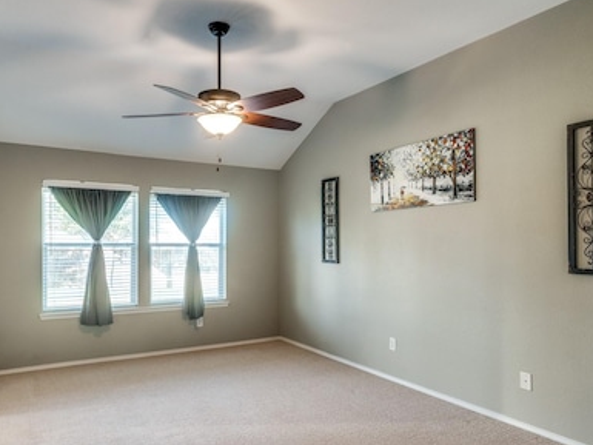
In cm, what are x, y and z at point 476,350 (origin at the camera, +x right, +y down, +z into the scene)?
(147, 106, 386)

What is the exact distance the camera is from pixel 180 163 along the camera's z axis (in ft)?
19.5

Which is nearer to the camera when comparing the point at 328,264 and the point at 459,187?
the point at 459,187

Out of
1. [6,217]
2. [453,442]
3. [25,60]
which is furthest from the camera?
[6,217]

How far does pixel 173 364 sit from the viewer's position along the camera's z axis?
5168 mm

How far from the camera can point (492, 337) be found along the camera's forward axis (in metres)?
3.75

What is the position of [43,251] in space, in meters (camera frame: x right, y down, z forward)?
(-2.84, 0.33, 5.01)

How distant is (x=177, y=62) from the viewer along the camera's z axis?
4.03m

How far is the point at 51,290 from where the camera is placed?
504cm

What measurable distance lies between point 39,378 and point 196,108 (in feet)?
10.6

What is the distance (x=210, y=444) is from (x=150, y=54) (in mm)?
3094

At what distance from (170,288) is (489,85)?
13.6 ft

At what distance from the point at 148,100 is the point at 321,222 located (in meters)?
2.40

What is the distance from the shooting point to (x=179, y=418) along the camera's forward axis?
3555mm

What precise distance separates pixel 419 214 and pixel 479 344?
1.26 metres

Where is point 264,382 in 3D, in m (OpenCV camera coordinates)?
(-0.33, 1.62, 4.54)

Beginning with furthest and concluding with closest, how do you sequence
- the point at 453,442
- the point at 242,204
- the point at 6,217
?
the point at 242,204
the point at 6,217
the point at 453,442

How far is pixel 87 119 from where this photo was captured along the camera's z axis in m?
4.81

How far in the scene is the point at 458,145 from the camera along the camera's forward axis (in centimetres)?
409

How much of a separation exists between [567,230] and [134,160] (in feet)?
14.9

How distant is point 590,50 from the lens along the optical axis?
3266 millimetres

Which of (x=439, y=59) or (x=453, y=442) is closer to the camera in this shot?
(x=453, y=442)

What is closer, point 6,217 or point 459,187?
point 459,187
